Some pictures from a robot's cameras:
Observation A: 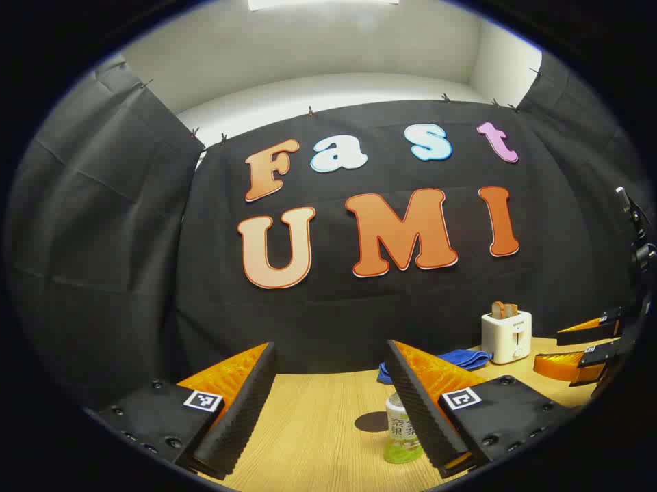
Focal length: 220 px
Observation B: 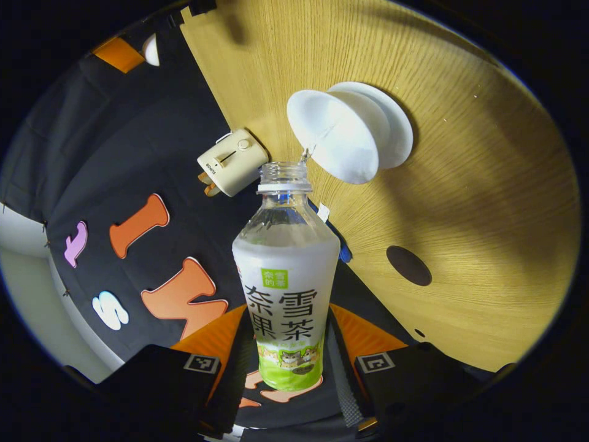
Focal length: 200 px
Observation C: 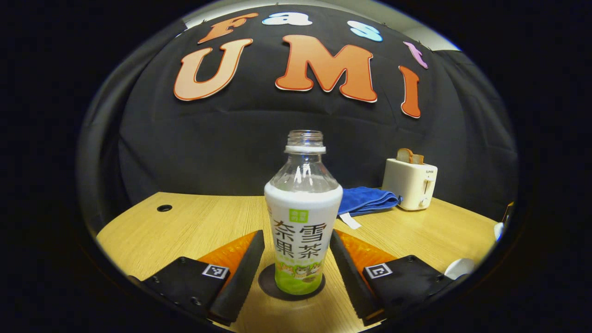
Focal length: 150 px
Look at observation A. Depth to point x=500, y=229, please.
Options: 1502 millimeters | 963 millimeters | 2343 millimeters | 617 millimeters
617 millimeters
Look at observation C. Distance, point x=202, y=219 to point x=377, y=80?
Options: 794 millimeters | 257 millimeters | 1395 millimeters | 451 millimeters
794 millimeters
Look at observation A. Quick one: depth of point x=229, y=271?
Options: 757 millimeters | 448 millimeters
757 millimeters
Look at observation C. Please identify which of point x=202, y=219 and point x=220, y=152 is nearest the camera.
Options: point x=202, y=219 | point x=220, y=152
point x=202, y=219
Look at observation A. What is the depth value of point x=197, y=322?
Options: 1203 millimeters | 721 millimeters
721 millimeters
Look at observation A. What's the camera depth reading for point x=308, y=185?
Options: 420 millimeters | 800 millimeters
800 millimeters
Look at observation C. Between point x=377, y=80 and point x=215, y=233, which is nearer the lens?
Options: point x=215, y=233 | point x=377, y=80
point x=215, y=233
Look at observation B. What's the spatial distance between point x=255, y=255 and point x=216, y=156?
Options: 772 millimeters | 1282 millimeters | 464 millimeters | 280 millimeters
464 millimeters
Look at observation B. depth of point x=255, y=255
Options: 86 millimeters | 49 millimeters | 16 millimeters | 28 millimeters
86 millimeters
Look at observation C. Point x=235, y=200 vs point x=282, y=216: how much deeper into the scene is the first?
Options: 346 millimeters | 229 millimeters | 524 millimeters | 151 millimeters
346 millimeters
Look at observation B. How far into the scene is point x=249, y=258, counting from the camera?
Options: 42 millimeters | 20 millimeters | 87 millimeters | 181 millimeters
87 millimeters
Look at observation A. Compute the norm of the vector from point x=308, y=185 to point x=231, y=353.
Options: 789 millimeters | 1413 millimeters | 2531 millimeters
789 millimeters
